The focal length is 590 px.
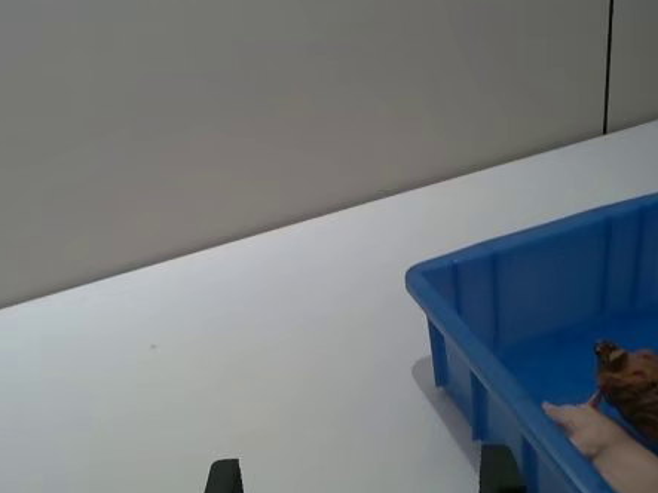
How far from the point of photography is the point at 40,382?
39.0 centimetres

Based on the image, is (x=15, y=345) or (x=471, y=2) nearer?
(x=15, y=345)

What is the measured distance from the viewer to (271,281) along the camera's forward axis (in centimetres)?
46.5

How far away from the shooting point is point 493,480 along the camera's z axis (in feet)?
0.53

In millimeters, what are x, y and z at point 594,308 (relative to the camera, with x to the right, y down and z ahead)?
(156, 36, 341)

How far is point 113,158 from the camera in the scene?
0.49 m

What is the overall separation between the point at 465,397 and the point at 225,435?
137 mm

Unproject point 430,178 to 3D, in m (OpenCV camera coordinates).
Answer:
(0.102, -0.068, 0.595)

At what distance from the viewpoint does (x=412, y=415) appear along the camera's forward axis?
32.4 centimetres

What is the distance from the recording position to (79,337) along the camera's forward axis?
1.412 feet

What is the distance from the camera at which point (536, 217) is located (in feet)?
1.59

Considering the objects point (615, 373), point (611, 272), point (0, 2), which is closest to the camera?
point (615, 373)

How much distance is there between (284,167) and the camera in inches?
21.34

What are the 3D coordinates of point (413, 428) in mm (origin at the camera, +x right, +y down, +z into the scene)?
(46, 99, 315)

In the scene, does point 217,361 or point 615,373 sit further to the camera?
point 217,361

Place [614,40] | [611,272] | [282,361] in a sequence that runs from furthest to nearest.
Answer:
[614,40] > [282,361] > [611,272]

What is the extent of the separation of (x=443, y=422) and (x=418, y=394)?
0.03 meters

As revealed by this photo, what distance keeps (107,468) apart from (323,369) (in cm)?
13.7

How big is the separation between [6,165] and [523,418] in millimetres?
435

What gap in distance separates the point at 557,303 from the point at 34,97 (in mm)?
406

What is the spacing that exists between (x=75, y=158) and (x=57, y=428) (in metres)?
0.23

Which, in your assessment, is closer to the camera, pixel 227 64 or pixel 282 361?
pixel 282 361

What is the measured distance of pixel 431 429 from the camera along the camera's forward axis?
12.27 inches
